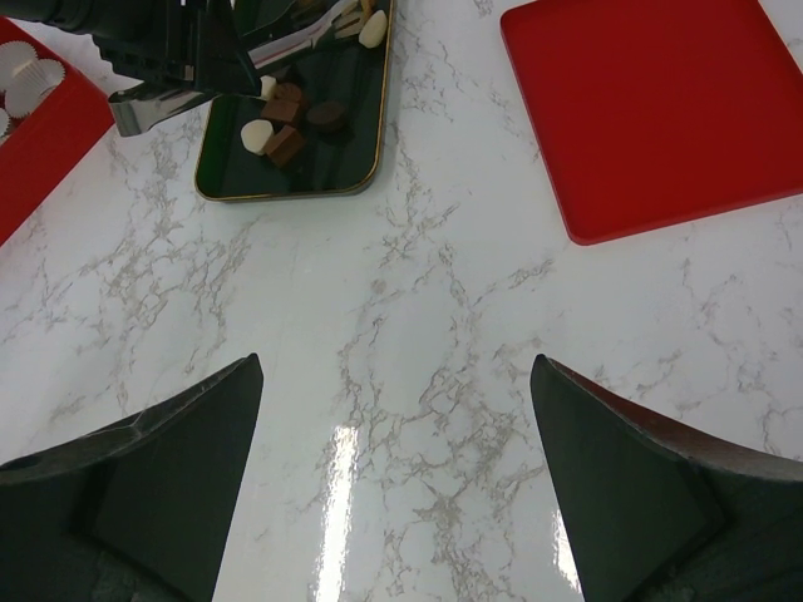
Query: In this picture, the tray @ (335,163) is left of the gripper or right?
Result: left
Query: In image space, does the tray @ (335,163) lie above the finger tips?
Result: yes
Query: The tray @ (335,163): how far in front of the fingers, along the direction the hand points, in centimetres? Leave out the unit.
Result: 31.2
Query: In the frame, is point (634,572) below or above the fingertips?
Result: below
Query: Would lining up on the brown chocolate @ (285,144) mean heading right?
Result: no
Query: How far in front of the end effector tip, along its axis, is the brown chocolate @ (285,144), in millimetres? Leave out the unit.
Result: 324
